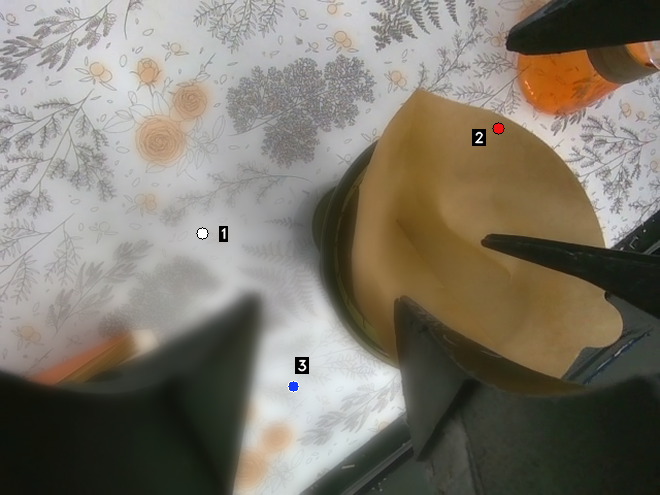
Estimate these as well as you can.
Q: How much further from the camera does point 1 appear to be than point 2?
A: That's about 8.2 inches.
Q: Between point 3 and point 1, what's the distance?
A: 6.4 inches or so.
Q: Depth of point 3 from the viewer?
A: That's 14.6 inches.
